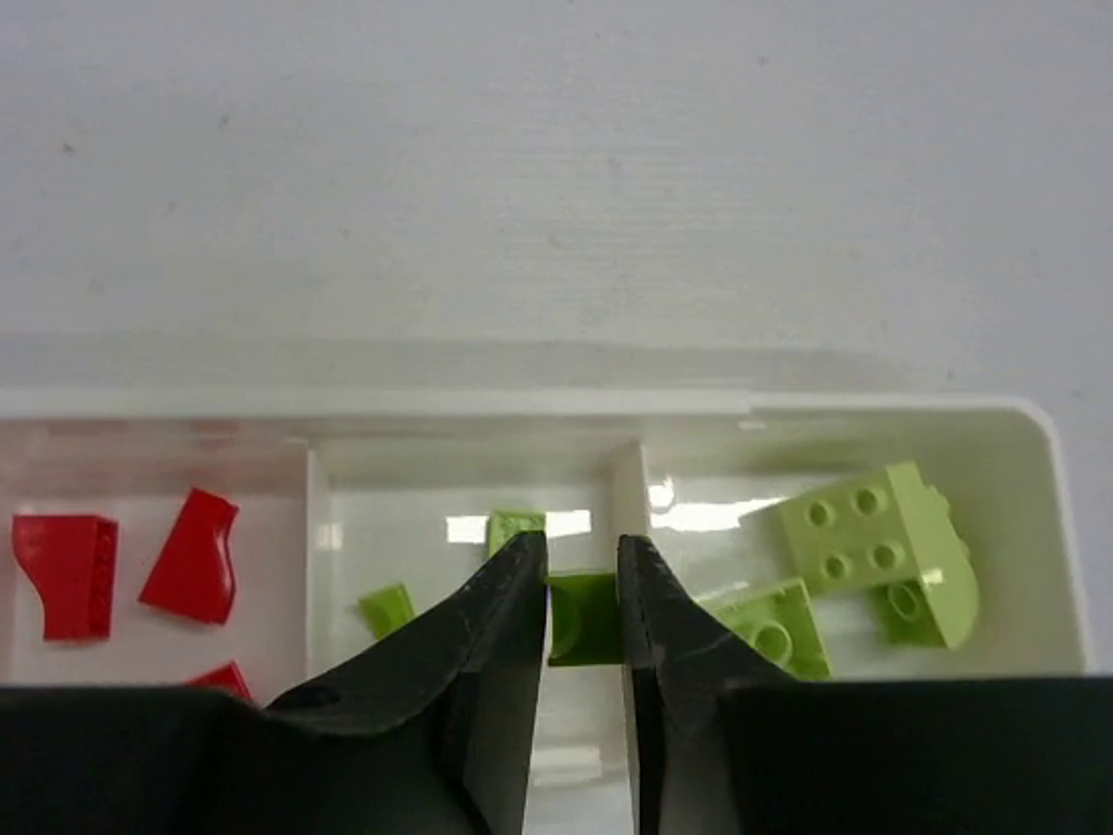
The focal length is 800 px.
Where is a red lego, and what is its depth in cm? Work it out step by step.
Position in the image: (66, 553)
Edge pixels: (64, 517), (64, 638)
Span in the image = 638 - 517 = 121 px
Real span ≈ 3.1 cm
Distance = focal length · real span / span in the image = 800 · 3.1 / 121 = 20.5 cm
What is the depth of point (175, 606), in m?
0.204
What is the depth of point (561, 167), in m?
0.274
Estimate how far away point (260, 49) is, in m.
0.257
